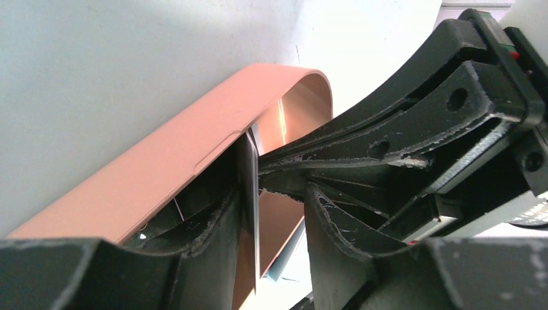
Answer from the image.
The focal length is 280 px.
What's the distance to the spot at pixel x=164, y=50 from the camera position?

12.0cm

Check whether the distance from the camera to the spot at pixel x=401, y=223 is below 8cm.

no

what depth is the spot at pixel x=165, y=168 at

9.8cm

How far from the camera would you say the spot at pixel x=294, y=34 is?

19.9cm

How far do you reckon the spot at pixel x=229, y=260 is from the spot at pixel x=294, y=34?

16.1cm

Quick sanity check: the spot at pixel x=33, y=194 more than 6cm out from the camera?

yes

